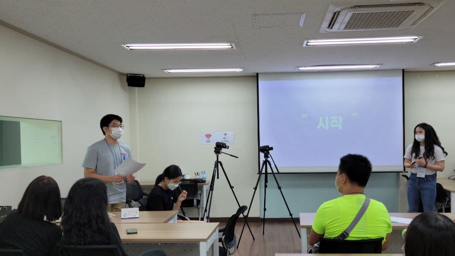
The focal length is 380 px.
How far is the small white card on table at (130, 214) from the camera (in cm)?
375.0
